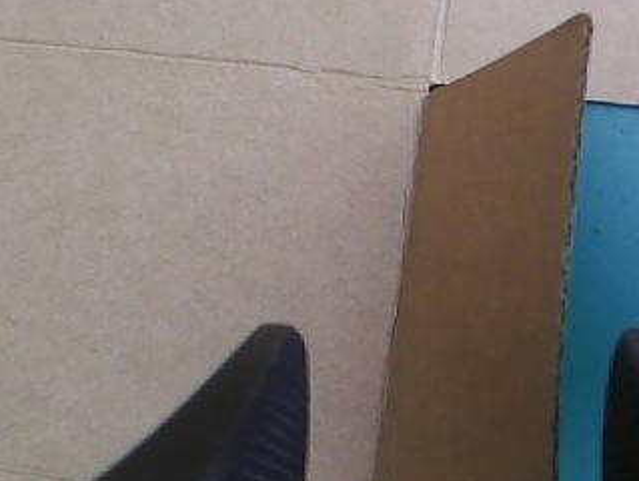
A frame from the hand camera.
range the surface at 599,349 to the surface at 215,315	9.1 cm
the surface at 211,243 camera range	24.4 cm
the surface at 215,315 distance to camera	24.4 cm
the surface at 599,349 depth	22.3 cm
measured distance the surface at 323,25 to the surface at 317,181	3.8 cm
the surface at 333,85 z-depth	23.7 cm
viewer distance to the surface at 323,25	23.8 cm
